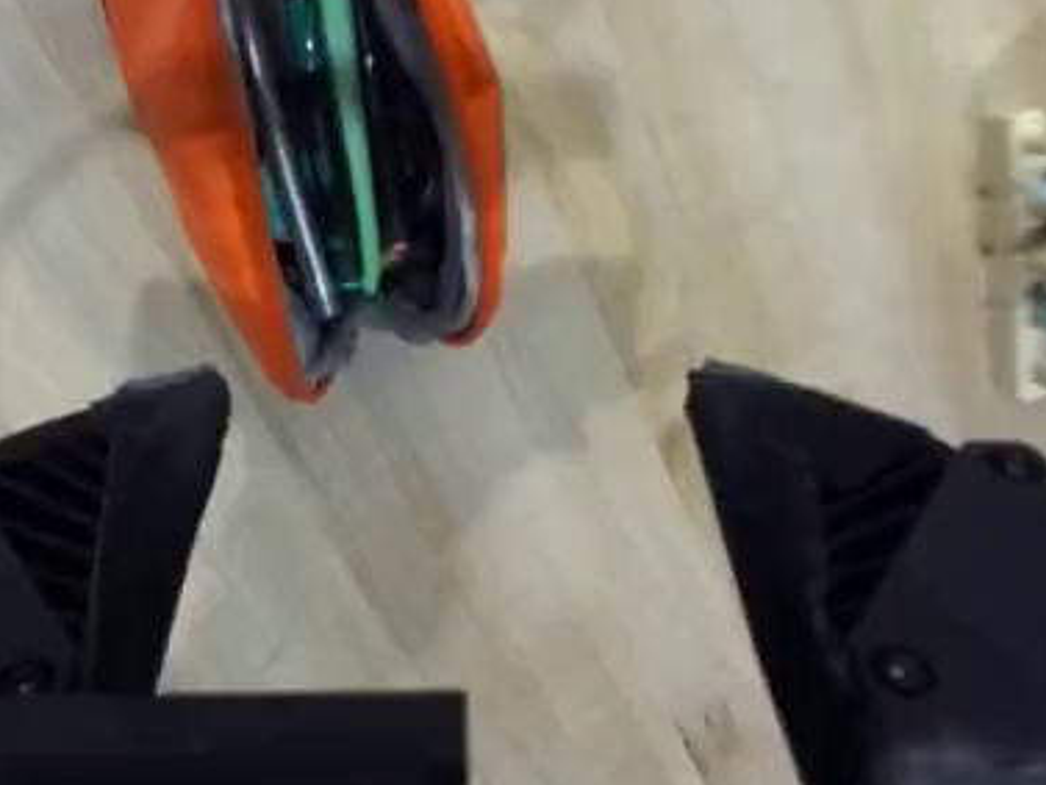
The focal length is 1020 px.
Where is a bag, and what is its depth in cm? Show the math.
Position in the image: (306, 90)
Edges: (147, 137), (472, 15)
Apparent size = sqrt((472 - 147)**2 + (137 - 15)**2) = 347 px
Physical size ~ 10.4 cm
Depth = focal length * physical size / apparent size = 1020 * 10.4 / 347 = 30.6 cm
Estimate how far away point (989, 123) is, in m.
0.417
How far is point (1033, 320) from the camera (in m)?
0.426
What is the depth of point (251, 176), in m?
0.278
